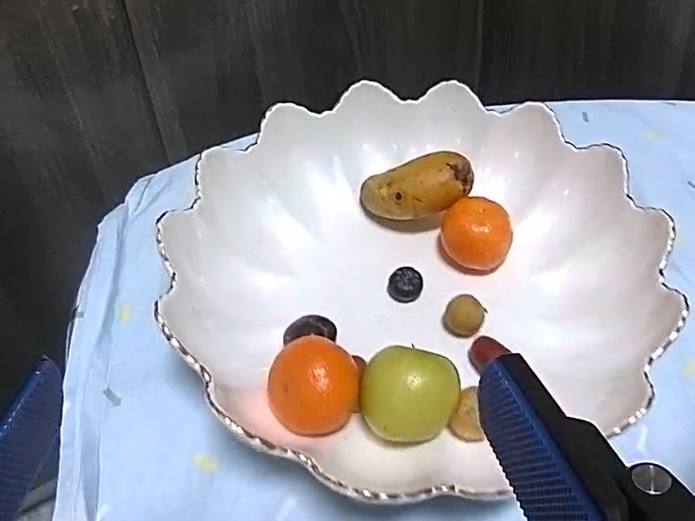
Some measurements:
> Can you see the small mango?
Yep.
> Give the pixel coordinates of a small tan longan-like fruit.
[464, 316]
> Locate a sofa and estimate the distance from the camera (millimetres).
I don't see any sofa in this image.
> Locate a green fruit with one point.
[410, 394]
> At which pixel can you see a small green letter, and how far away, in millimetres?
I can't answer that: there isn't a small green letter in the photo.
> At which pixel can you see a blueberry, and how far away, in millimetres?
[405, 285], 329 mm
